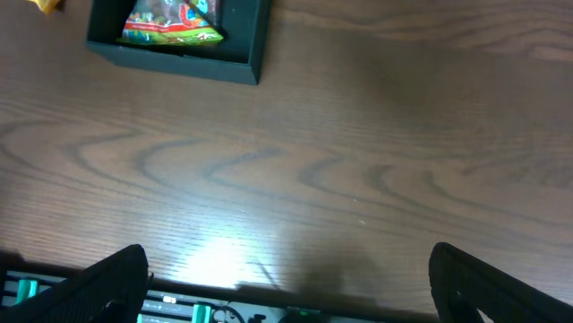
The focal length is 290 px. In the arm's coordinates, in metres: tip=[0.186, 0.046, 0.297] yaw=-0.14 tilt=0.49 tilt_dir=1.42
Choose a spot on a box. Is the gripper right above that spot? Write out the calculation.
Box: at (243, 17)
Spot straight below the gripper: (284, 199)
Offset right in the image ≈ -0.059 m
Offset up in the image ≈ 0.256 m
Image right, in the arm's axes = (cos(yaw), sin(yaw)) = (cos(-0.14), sin(-0.14)) = (0.990, -0.140)
Image up, in the arm's axes = (-sin(yaw), cos(yaw)) = (0.140, 0.990)
Move = offset right × image right + offset up × image up = -0.059 × (0.990, -0.140) + 0.256 × (0.140, 0.990) = (-0.023, 0.262) m
Goal = tip + move = (0.186, 0.046) + (-0.023, 0.262) = (0.163, 0.308) m
Distance to move = √((-0.023)² + 0.262²) = 0.263 m
Lined up (within 0.02 m)? 0.263 ≥ 0.02, so no
